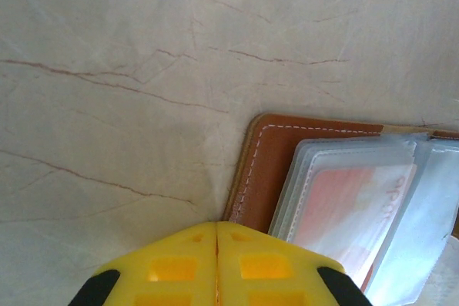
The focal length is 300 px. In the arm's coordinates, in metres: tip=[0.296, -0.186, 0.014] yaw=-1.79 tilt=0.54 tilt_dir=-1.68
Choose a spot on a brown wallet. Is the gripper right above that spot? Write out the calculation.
Brown wallet: at (274, 136)
Going straight down, the gripper lands at: (215, 234)
Offset right in the image: about 0.018 m
Offset up in the image: about 0.032 m
Image right, in the arm's axes = (cos(yaw), sin(yaw)) = (cos(-1.79), sin(-1.79)) = (-0.217, -0.976)
Image up, in the arm's axes = (-sin(yaw), cos(yaw)) = (0.976, -0.217)
Move = offset right * image right + offset up * image up = 0.018 * (-0.217, -0.976) + 0.032 * (0.976, -0.217) = (0.027, -0.025) m
Target = tip + move = (0.296, -0.186) + (0.027, -0.025) = (0.323, -0.211) m
Length of the move = sqrt(0.027^2 + (-0.025)^2) = 0.037 m
Lined up (within 0.02 m)? 0.037 >= 0.02, so no
